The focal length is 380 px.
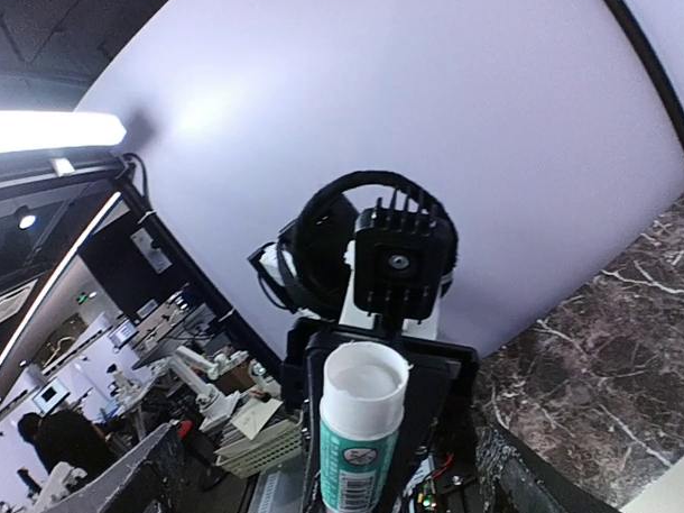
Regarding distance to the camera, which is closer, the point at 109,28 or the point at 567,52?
the point at 567,52

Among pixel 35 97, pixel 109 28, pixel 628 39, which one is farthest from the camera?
pixel 109 28

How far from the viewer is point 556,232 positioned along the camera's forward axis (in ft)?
2.16

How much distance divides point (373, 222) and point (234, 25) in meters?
0.64

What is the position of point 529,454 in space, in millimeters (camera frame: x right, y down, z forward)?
(44, 46, 74)

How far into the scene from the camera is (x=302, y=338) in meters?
0.20

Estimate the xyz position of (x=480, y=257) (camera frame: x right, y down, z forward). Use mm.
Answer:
(256, 2, 679)

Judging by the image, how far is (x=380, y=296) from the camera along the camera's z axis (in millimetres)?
163

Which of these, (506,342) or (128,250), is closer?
(506,342)

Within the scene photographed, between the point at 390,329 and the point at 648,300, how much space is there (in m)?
0.55

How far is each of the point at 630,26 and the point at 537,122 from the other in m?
0.32

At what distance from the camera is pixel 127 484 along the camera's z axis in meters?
0.06

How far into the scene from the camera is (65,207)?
11.561 feet

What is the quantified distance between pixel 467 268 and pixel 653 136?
51.0 centimetres

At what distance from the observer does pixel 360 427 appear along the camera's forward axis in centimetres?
9.0

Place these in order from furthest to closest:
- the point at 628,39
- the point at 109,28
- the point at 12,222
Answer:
the point at 12,222 → the point at 109,28 → the point at 628,39

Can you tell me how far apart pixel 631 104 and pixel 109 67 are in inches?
41.89

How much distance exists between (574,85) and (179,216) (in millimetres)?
800

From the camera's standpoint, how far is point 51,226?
3539 mm

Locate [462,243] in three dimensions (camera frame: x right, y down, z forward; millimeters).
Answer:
(219, -24, 675)

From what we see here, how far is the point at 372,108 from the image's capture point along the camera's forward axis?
0.62 meters

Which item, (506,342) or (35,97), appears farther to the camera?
(35,97)

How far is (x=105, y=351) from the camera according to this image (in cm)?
341.2
